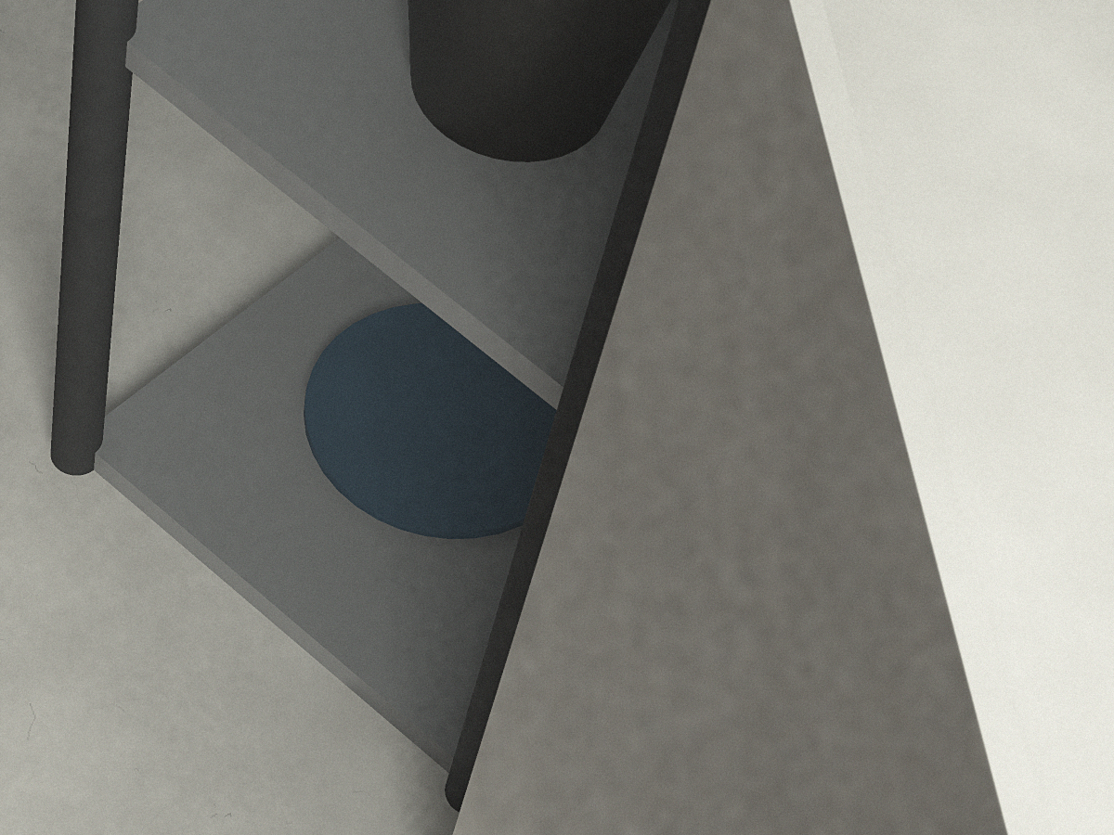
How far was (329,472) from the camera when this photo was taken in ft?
3.298

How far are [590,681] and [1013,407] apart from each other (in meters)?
0.222

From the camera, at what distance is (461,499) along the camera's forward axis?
1.008 metres

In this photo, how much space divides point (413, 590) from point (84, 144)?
21.0cm

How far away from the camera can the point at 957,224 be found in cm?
48.6

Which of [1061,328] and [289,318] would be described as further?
[289,318]

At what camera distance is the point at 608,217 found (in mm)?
824

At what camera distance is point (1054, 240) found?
0.488m

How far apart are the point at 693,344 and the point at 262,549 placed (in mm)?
434

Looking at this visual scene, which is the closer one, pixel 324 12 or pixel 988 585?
pixel 988 585

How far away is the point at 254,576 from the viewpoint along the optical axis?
97.9 centimetres

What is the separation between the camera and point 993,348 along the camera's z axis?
1.546 ft

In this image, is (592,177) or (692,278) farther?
(592,177)

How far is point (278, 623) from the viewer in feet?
3.215

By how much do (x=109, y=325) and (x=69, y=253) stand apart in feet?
0.134

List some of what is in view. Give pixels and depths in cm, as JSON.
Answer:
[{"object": "coaster", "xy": [425, 427], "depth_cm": 102.4}]

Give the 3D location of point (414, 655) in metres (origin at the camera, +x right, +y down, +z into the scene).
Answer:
(-0.049, 0.081, 0.972)

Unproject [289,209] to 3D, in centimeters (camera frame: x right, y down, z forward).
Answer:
(-10.2, -8.0, 109.1)
